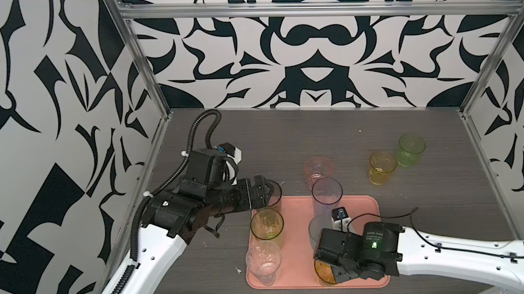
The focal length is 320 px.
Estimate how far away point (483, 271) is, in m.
0.442
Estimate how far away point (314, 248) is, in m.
0.572
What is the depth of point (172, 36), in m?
1.028
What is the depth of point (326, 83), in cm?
119.4
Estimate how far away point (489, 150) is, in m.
1.168
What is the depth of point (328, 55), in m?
1.109
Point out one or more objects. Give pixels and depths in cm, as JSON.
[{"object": "tall clear glass", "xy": [264, 262], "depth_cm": 84.8}]
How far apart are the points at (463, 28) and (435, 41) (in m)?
0.088
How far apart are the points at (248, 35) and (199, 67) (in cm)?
22.9
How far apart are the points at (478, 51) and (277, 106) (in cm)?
75.2
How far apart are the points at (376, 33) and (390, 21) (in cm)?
5.6
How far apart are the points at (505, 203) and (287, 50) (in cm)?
88.9
